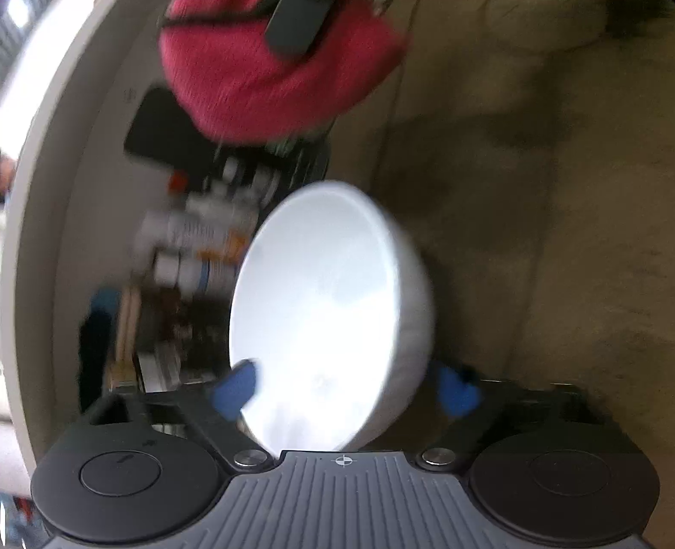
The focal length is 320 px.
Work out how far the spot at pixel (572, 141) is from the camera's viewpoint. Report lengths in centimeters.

11.5 centimeters

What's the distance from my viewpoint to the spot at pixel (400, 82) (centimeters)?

20.5 centimeters

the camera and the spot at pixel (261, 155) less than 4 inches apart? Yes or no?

No

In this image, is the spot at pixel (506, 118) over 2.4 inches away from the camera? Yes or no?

Yes

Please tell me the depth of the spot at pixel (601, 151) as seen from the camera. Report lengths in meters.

0.104 meters

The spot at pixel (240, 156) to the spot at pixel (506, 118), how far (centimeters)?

19.2 centimeters

